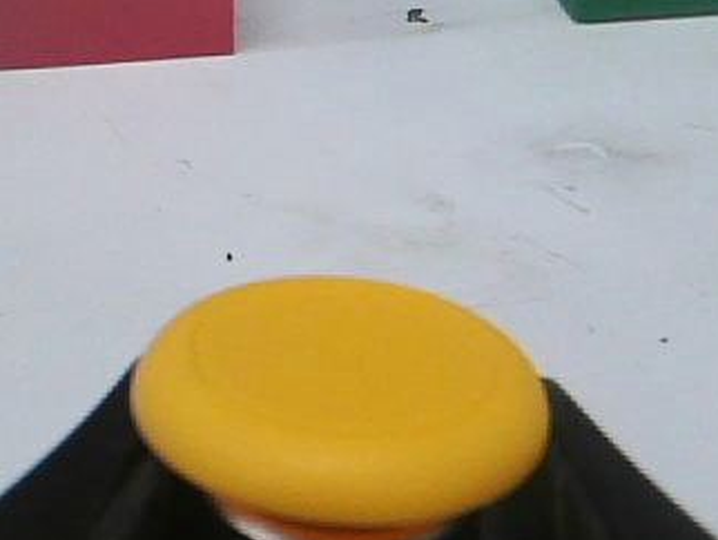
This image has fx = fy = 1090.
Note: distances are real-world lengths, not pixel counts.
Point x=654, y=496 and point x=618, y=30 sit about twenty-two centimetres from each other.
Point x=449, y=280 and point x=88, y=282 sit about seven centimetres from each other.
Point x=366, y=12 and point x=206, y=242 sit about ten centimetres from each other.
